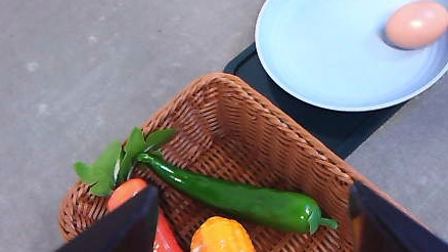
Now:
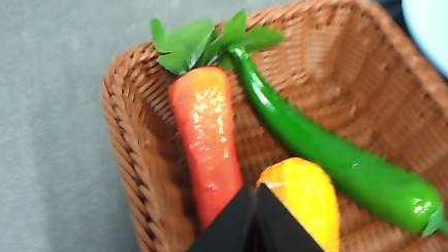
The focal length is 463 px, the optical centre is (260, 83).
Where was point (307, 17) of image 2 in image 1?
[189, 103]
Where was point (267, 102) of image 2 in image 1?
[181, 182]
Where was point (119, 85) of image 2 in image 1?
[70, 223]
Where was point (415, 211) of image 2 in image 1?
[300, 220]
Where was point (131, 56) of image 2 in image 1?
[72, 197]
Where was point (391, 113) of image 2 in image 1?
[271, 149]
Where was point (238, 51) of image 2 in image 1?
[146, 157]
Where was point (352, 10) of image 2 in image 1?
[217, 86]
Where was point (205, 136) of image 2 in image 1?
hidden
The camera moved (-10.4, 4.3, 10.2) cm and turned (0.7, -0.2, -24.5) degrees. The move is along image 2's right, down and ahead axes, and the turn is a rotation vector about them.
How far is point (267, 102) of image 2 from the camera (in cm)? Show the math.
Same point in image 1: (181, 182)
Lens distortion: small
Corrected for the turn = (181, 182) rotated by (-0.7, 0.2, 24.5) degrees = (147, 146)
Parallax in x = 147 − 267 = -120 px
Pixels from centre = 147 − 260 = -113 px
Depth = (focal length × move right − pixels from centre × move ahead) / parallax = (463 × (-10.4) − (-113) × 10.2) / (-120) = (-4815.2 − (-1152.6)) / (-120) = -3662.6 / (-120) = 30.5 cm
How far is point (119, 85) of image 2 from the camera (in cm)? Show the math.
Same point in image 1: (70, 223)
Lens distortion: small
Corrected for the turn = (70, 223) rotated by (-0.7, 0.2, 24.5) degrees = (29, 137)
Parallax in x = 29 − 119 = -90 px
Pixels from centre = 29 − 260 = -231 px
Depth = (focal length × move right − pixels from centre × move ahead) / parallax = (463 × (-10.4) − (-231) × 10.2) / (-90) = (-4815.2 − (-2356.2)) / (-90) = -2459 / (-90) = 27.3 cm
